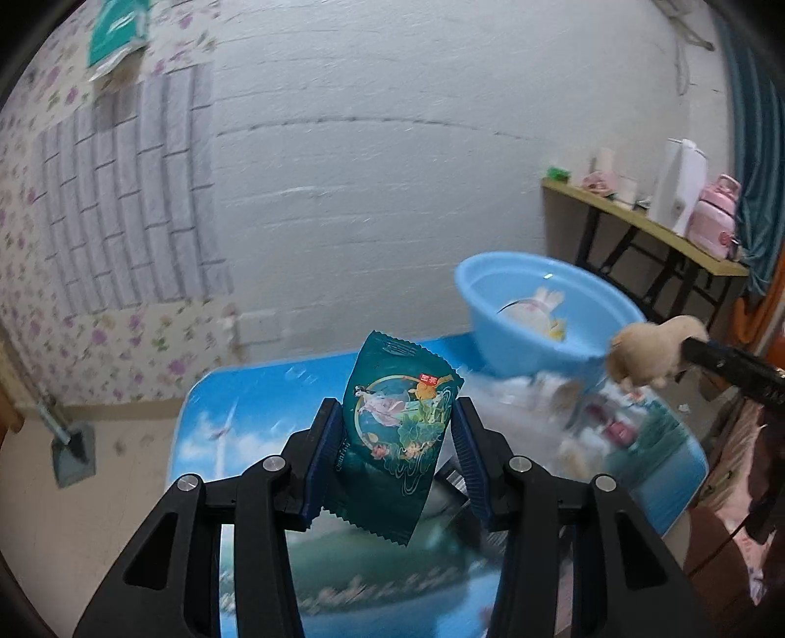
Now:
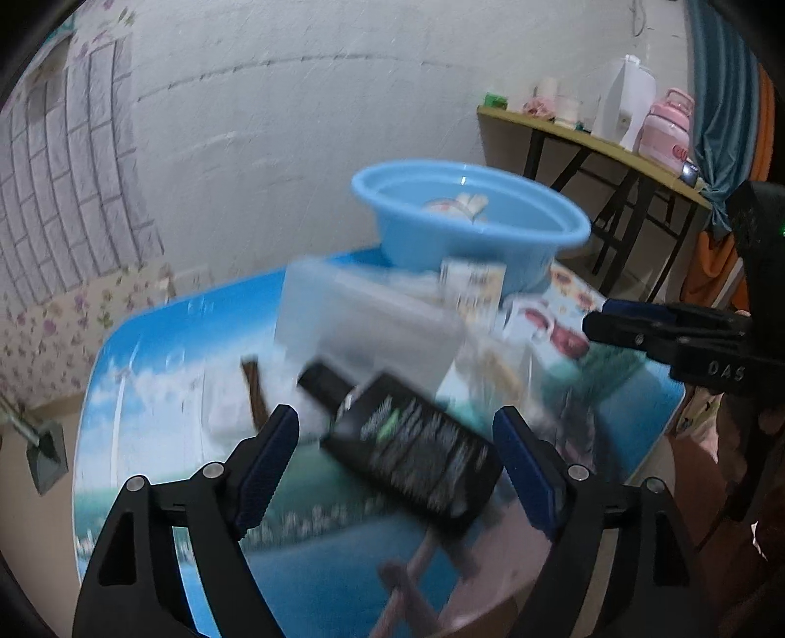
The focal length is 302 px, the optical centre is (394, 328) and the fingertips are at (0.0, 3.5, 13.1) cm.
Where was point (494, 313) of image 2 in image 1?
[570, 415]
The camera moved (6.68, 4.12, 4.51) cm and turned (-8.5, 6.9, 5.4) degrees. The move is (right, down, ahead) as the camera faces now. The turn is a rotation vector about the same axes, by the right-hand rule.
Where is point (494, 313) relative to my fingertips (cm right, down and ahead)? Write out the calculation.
In image 1: (570, 415)
Lens distortion: too large to triangulate
Depth ≈ 22.8 cm
Right of the camera ≈ 7.8 cm
Down from the camera ≈ -1.2 cm
From the fingertips = (right, down, depth) − fingertips = (7.8, -1.2, 22.8) − (0.0, 3.5, 13.1) = (7.8, -4.7, 9.7) cm
Between the fingers? no
